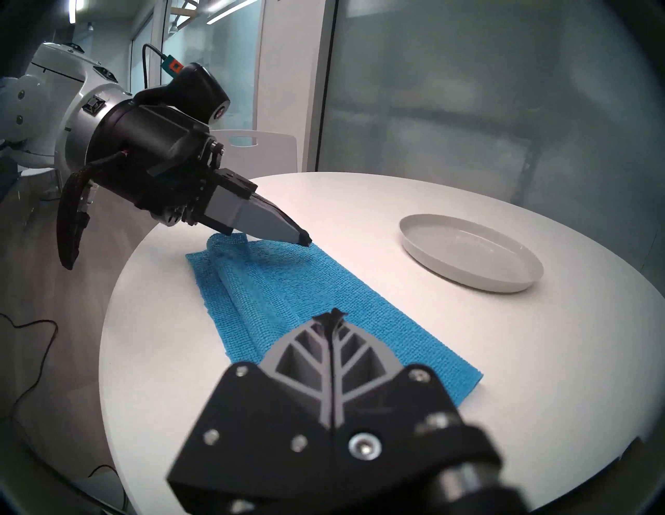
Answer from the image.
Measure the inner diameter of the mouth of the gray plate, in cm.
about 17.5 centimetres
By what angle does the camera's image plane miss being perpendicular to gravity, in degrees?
about 61 deg
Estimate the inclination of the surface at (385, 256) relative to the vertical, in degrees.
about 90 deg
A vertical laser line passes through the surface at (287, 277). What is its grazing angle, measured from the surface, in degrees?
about 88 deg
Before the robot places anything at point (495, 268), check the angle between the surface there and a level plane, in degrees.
about 3 deg
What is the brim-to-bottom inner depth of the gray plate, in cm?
about 1.8 centimetres
